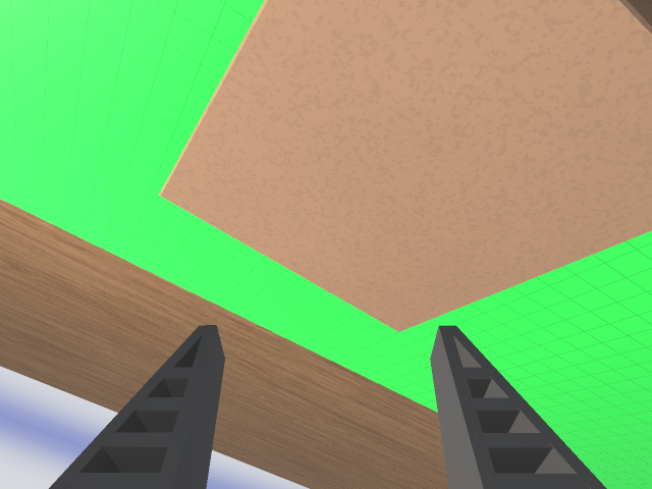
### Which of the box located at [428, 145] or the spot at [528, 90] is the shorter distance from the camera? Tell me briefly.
Closer: the spot at [528, 90]

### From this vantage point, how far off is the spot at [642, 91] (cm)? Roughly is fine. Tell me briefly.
Looks like 12 cm.

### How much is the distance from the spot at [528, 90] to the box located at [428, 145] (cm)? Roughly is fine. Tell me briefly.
Just about 3 cm.

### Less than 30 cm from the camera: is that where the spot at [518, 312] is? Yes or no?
Yes

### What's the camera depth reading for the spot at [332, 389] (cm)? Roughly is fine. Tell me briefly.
Close to 230 cm.

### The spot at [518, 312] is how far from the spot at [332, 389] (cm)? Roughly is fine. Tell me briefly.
About 217 cm apart.

